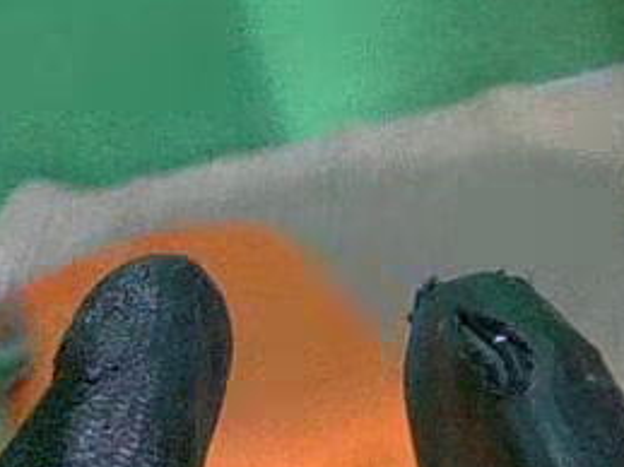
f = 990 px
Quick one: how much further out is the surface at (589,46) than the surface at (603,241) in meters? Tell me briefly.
Around 0.093 metres deeper.
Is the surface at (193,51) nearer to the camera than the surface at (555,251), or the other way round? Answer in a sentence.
It looks like the surface at (555,251) is nearer.
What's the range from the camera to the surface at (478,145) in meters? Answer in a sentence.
It's roughly 0.402 metres from the lens.
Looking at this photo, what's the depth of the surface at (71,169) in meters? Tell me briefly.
About 0.453 metres from the camera.
